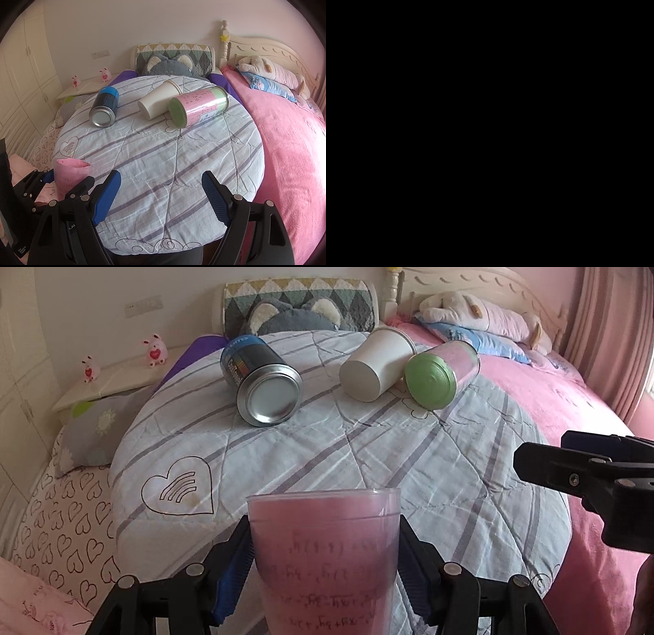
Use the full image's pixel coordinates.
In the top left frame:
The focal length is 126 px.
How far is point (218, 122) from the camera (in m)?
0.27
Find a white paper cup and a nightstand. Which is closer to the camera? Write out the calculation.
White paper cup: pixel (159, 103), depth ≈ 26.5 cm
Nightstand: pixel (85, 89), depth ≈ 111.7 cm
Compare the depths: 26.5 < 111.7
Closer to the camera: white paper cup
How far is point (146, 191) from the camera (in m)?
0.18
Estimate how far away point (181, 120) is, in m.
0.25
